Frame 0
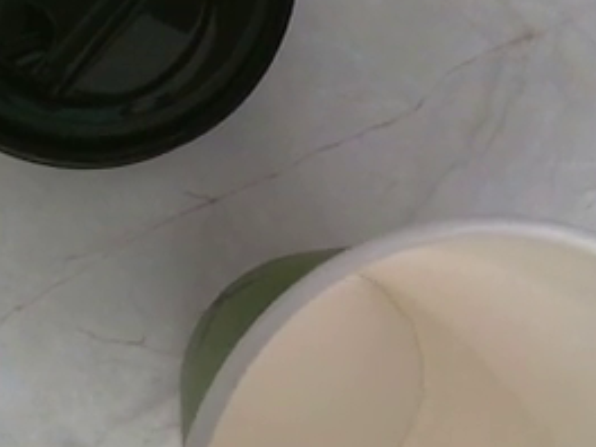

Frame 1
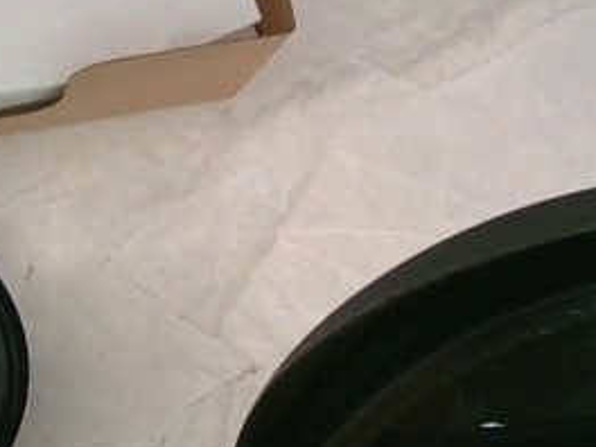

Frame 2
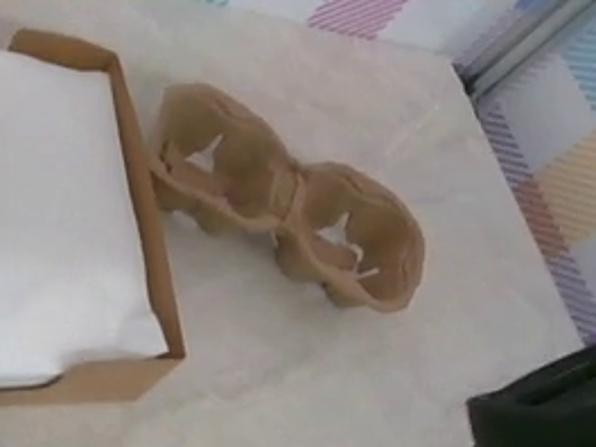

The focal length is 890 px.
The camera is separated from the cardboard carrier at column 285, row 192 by 0.600 metres.
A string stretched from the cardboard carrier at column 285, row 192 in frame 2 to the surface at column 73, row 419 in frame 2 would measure 0.215 metres.
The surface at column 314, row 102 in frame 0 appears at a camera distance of 0.227 metres.
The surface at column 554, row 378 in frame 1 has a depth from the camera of 0.098 metres.
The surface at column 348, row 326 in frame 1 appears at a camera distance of 0.078 metres.
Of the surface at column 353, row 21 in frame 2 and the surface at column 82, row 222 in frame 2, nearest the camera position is the surface at column 82, row 222 in frame 2.
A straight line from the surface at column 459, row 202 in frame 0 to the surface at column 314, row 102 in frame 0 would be 0.047 metres long.
